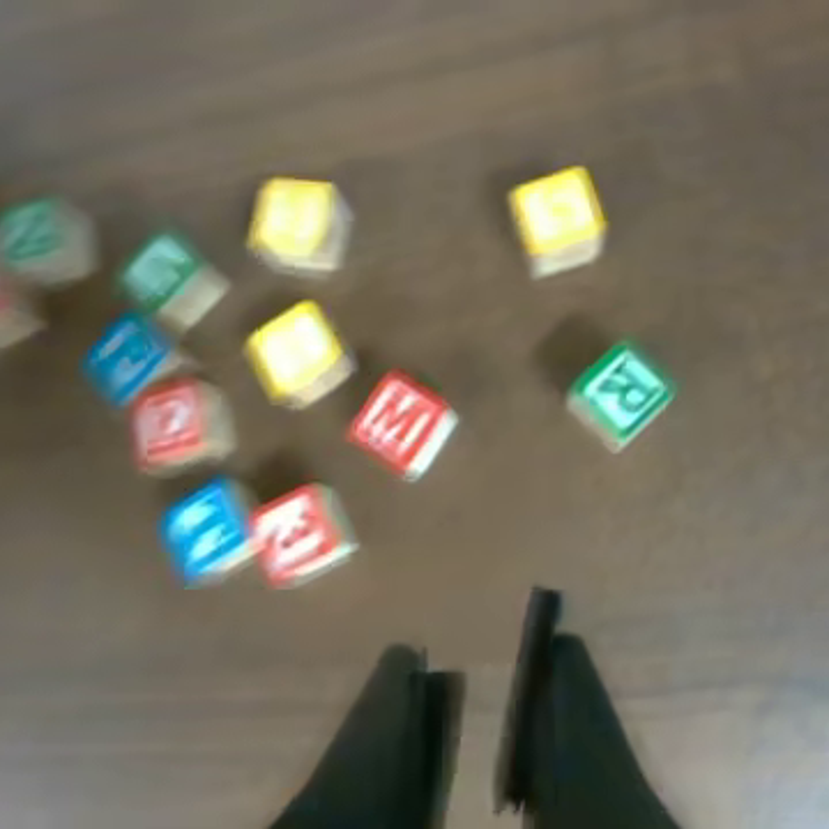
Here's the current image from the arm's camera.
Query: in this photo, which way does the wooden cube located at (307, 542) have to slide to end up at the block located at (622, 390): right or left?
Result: right
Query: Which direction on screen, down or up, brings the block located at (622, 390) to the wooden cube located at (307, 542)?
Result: down
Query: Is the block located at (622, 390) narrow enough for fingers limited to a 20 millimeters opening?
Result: no
